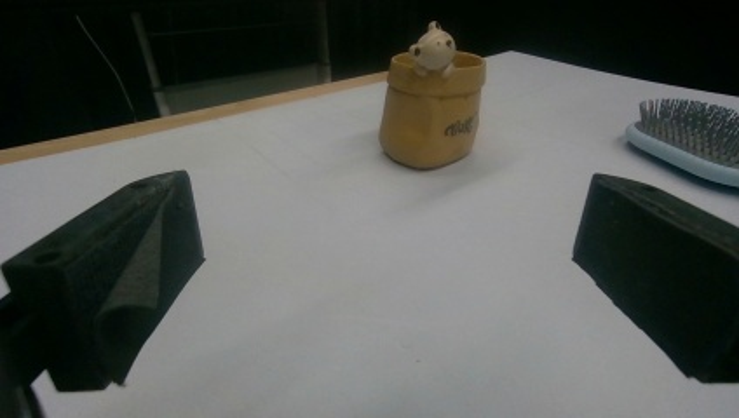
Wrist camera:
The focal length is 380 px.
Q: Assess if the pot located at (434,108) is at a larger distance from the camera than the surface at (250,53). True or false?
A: False
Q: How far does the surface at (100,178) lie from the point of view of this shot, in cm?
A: 29.4
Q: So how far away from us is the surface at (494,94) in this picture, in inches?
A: 18.7
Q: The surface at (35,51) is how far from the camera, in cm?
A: 122.3
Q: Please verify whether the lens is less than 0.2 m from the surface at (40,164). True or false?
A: False
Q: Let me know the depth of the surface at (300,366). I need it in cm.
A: 16.1
